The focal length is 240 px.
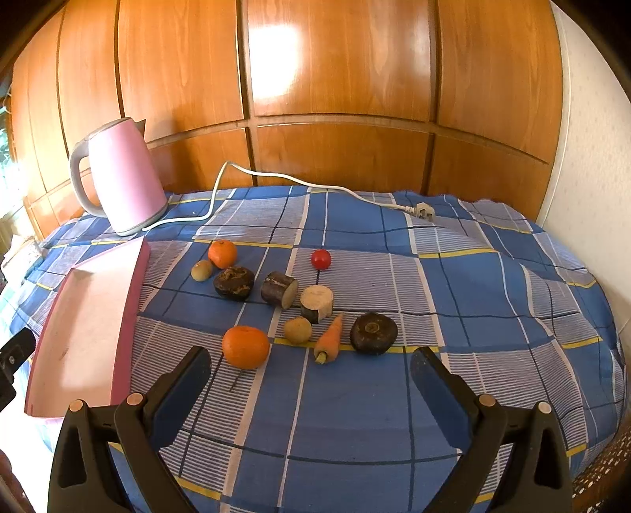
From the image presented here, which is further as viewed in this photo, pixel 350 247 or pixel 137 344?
pixel 350 247

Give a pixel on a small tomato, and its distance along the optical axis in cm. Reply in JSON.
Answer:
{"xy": [320, 258], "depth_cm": 30.2}

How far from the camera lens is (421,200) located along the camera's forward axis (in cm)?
46.7

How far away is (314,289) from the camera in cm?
25.2

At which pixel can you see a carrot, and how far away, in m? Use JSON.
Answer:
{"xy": [330, 339], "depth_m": 0.211}

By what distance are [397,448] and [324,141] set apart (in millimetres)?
519

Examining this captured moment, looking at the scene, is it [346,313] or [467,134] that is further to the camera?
[467,134]

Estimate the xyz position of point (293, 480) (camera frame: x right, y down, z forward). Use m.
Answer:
(-0.012, 0.148, 0.128)

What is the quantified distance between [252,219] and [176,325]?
23.2cm

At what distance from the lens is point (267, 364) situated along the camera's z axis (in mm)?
210

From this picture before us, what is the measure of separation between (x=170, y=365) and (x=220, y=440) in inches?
3.77

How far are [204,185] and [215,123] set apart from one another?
0.17 meters

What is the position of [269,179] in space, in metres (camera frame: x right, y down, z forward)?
(-0.092, -0.220, 0.521)

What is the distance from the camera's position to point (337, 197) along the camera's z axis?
41.9cm

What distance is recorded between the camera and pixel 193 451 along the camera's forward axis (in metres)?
0.14

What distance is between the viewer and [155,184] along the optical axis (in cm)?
41.7

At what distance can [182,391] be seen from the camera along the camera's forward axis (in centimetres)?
7.7

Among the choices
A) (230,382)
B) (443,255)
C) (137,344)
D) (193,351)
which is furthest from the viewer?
(443,255)

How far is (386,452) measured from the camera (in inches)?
5.59
